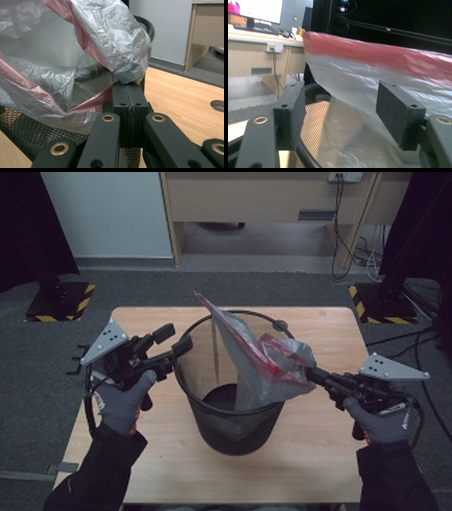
[request] Is distance camera to the spot at pixel <414, 21> smaller than 0.7 m? Reply YES or NO.
[reply] NO
[request] Which is nearer to the camera, would you say: the spot at pixel <431, 49> or the spot at pixel <233, 135>?
[reply] the spot at pixel <233, 135>
[request] In terms of distance from the camera, does the spot at pixel <230, 31> exceed the spot at pixel <271, 31>? Reply YES or NO.
[reply] NO
[request] What is the distance between the spot at pixel <271, 31> and the spot at pixel <230, 31>, measured point to point?
[reply] approximately 0.50 m
[request] Let me know whether the spot at pixel <359, 10> is farther from the camera than 2 m. Reply YES or NO.
[reply] NO
